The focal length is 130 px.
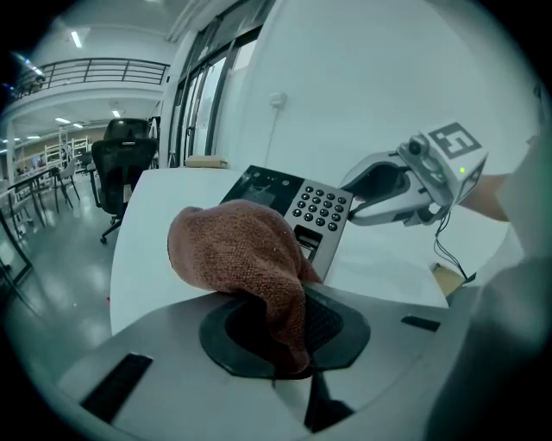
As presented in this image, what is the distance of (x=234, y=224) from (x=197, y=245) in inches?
1.05

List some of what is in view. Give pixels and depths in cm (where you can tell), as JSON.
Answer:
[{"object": "cloth", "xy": [236, 251], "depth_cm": 7.1}, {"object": "office chair", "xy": [125, 164]}]

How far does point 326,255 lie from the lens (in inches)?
4.94

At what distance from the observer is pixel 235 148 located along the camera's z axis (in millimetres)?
877

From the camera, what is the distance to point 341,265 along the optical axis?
26.4 centimetres

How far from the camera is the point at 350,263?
0.896 feet

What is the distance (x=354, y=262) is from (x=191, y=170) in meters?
0.889

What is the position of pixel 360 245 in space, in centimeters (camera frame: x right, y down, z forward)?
(24.8, 7.8, 34.6)

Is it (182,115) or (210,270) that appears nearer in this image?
(210,270)

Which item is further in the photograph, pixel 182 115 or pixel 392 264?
pixel 182 115

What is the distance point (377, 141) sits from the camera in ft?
1.361

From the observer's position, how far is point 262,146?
75.5 centimetres

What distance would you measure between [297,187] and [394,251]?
443 millimetres

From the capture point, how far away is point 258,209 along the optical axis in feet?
0.308

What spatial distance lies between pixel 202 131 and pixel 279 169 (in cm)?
185.6

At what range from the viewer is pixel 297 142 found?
62.4 centimetres

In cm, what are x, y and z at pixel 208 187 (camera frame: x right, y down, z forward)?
(-25.9, -11.9, 44.6)

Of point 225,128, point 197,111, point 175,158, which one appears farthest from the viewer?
point 175,158
